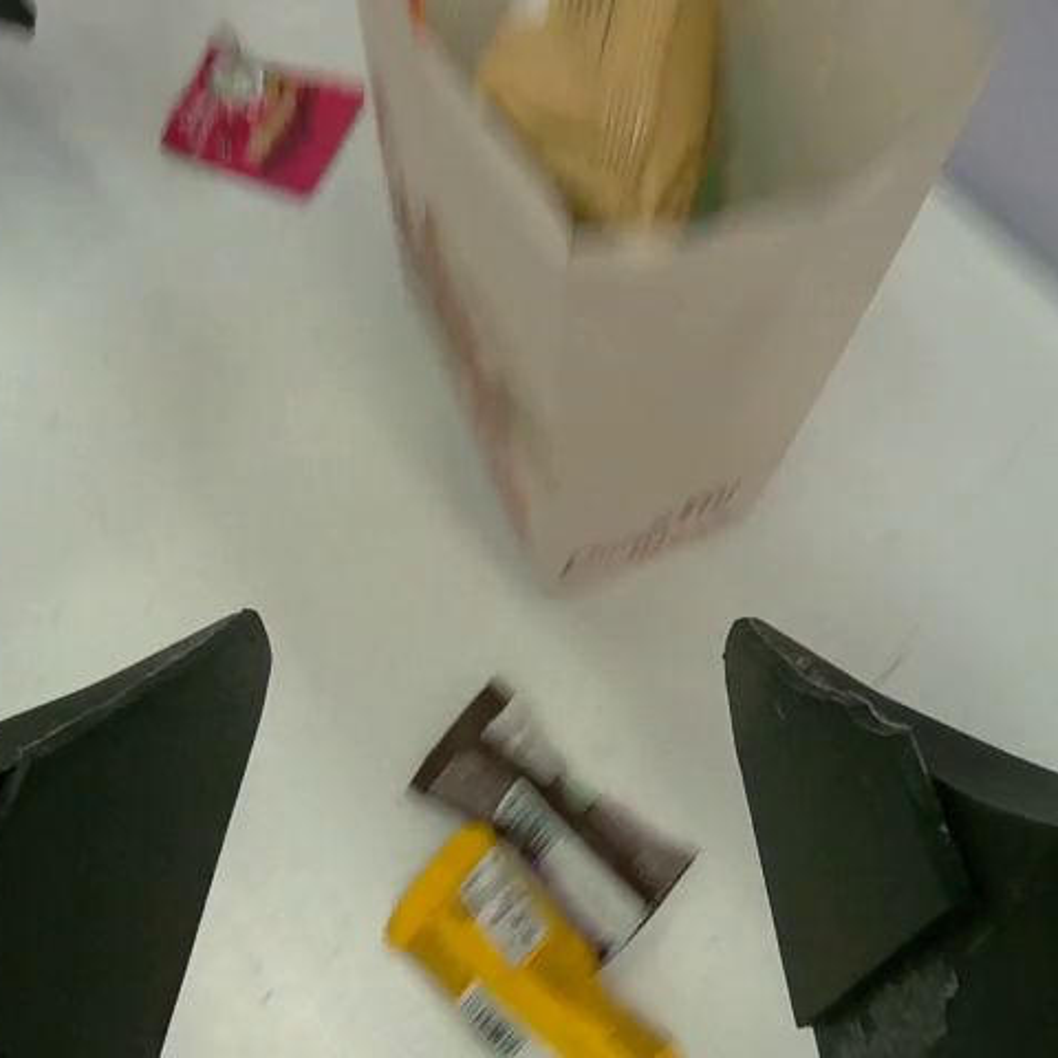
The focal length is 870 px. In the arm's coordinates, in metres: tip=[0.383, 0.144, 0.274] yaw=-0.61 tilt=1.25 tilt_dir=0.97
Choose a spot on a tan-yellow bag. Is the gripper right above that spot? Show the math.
Tan-yellow bag: pixel (607, 82)
Going straight down, the gripper lands at: (523, 776)
Gap right in the picture ≈ 0.027 m
Gap up in the picture ≈ 0.186 m
Picture right, in the arm's axes = (cos(yaw), sin(yaw)) = (cos(-0.61), sin(-0.61)) = (0.820, -0.573)
Picture up, in the arm's axes = (-sin(yaw), cos(yaw)) = (0.573, 0.820)
Move = gap right * picture right + gap up * picture up = 0.027 * (0.820, -0.573) + 0.186 * (0.573, 0.820) = (0.129, 0.137) m
Target = tip + move = (0.383, 0.144) + (0.129, 0.137) = (0.512, 0.281) m
Length of the move = sqrt(0.129^2 + 0.137^2) = 0.188 m
Lined up (within 0.02 m)? 0.188 >= 0.02, so no
